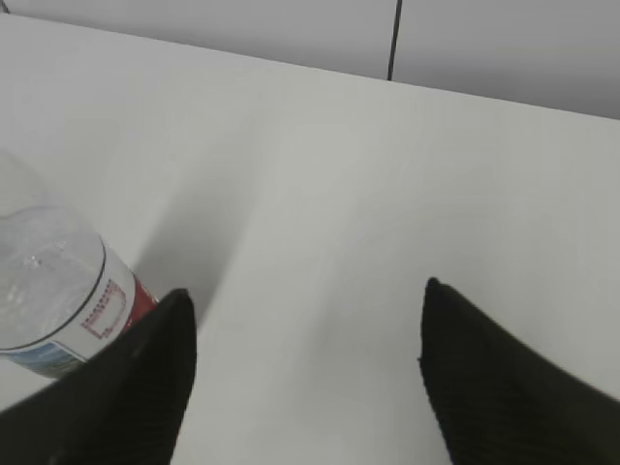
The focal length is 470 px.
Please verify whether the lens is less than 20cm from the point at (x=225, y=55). no
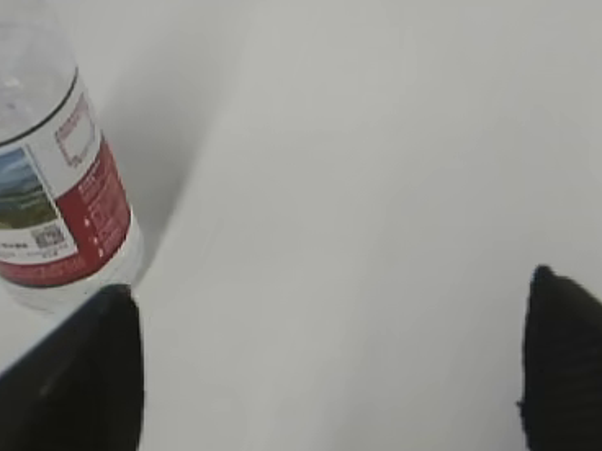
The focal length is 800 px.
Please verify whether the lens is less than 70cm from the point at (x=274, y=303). yes
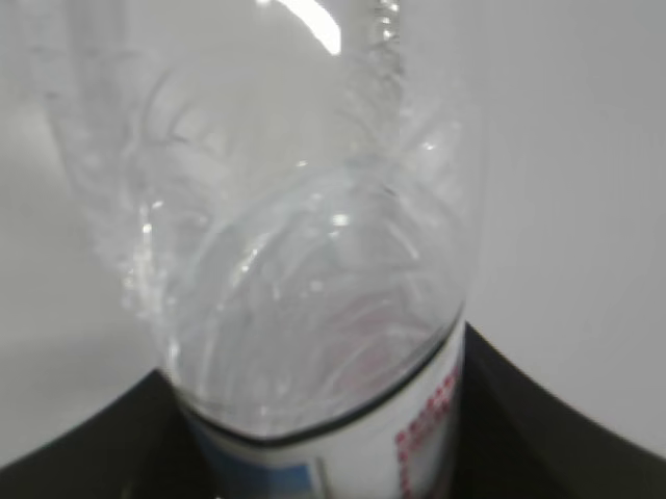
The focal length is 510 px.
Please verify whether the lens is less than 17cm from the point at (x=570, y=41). no
